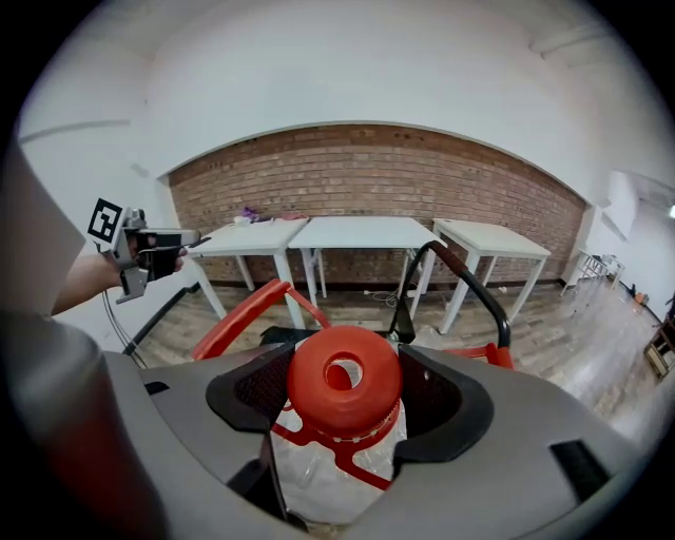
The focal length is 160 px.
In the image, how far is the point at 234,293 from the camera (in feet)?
5.20

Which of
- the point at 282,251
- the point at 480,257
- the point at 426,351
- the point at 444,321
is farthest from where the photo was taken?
the point at 480,257

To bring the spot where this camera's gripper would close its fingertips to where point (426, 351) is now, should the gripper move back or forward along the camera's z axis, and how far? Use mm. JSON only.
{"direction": "back", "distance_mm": 34}

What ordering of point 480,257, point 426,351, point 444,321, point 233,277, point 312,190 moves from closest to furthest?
point 426,351, point 444,321, point 312,190, point 480,257, point 233,277

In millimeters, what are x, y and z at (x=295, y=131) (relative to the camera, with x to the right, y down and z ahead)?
(-363, -1008, 915)

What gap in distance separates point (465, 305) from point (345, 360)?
1.72 meters

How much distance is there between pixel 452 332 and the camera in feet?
3.54

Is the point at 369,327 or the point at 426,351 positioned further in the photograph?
the point at 369,327

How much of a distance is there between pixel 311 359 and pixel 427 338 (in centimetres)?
126.9

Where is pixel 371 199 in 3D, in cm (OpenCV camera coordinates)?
(19.9, -53.7, 115.6)

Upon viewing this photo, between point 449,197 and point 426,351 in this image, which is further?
point 449,197

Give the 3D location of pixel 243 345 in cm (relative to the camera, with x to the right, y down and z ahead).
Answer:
(-79.7, 58.7, 104.5)

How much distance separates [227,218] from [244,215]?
33.5 centimetres

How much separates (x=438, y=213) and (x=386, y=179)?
0.51 meters

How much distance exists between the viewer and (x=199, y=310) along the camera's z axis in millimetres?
1322

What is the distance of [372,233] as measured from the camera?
0.85m

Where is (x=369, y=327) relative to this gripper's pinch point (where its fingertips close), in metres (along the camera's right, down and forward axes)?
(0.195, 0.402, 1.102)

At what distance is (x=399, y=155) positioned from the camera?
97.7cm

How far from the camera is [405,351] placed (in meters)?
0.08

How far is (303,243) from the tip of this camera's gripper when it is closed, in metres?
0.70

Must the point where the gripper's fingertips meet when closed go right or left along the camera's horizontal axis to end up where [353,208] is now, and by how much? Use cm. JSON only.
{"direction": "right", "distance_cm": 7.0}

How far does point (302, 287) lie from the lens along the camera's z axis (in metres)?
1.62

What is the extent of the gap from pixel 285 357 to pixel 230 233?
1.25 meters

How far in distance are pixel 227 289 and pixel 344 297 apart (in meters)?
1.42

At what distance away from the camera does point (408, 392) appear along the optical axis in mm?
68

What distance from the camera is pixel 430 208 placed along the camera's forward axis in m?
1.15
